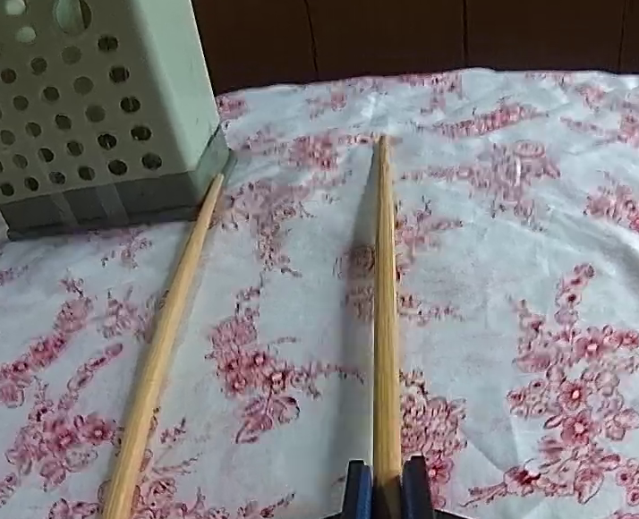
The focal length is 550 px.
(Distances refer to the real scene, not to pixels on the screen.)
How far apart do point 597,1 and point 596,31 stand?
0.085 metres

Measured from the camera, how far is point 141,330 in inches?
7.78

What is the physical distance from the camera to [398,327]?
17.7 cm

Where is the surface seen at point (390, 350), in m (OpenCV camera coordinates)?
(0.021, 0.026, 0.159)

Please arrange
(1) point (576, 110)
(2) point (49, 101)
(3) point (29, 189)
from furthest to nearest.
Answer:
1. (1) point (576, 110)
2. (3) point (29, 189)
3. (2) point (49, 101)

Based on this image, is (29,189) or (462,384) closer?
(462,384)

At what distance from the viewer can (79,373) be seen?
18.6cm

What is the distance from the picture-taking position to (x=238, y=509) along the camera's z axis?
0.135m

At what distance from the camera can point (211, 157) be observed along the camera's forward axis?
25.6 centimetres

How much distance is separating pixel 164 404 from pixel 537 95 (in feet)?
0.866

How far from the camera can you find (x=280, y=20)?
1.299 metres

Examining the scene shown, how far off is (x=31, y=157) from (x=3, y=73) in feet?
0.152

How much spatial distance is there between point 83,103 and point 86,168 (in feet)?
0.115

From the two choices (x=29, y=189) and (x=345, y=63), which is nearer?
(x=29, y=189)

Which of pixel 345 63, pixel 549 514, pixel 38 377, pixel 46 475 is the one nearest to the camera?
pixel 549 514

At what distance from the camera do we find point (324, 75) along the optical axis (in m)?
1.392

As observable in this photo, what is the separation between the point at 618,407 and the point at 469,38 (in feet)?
4.365

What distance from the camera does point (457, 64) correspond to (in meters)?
1.335

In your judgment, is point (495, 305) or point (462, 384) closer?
point (462, 384)

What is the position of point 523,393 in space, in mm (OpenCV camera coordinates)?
(58, 37, 147)

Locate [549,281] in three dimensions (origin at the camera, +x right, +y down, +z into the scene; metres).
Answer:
(0.080, 0.006, 0.182)

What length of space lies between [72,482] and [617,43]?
1507 mm

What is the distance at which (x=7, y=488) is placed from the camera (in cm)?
15.2
